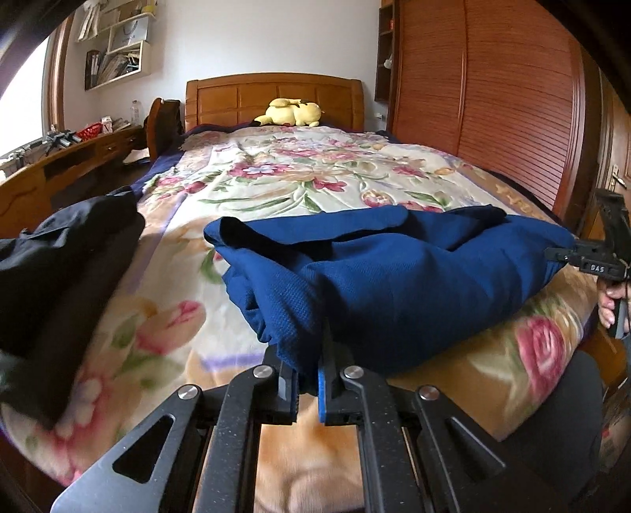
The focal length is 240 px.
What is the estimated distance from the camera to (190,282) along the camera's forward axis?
27.2cm

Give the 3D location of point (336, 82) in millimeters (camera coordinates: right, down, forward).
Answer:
(215, -1469, 1558)

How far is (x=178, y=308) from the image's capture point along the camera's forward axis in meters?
0.233

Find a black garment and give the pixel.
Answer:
[59, 268]

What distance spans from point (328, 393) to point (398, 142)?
1.734m

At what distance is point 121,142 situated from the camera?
1084mm

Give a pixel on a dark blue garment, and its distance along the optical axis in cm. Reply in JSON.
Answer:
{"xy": [394, 272], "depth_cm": 12.6}

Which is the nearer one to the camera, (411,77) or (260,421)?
(260,421)

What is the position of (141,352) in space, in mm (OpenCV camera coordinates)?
(-158, 83, 178)

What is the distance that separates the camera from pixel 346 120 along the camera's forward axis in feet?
5.580

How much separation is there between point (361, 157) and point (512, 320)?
853 mm

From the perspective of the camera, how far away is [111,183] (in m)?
0.936

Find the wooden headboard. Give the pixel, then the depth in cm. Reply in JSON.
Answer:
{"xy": [272, 95], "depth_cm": 149.3}

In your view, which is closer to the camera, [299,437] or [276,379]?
[276,379]

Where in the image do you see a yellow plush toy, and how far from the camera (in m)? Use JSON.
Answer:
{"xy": [290, 113], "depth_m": 1.415}

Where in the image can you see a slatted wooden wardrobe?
[493,99]

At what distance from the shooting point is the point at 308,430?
0.451 feet

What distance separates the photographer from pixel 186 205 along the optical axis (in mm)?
471

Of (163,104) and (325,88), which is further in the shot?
(325,88)

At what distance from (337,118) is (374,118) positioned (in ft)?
1.296

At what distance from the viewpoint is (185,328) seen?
0.211m

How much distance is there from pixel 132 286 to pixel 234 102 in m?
1.730

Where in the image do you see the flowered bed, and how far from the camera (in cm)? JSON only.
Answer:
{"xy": [300, 174], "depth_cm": 65.5}
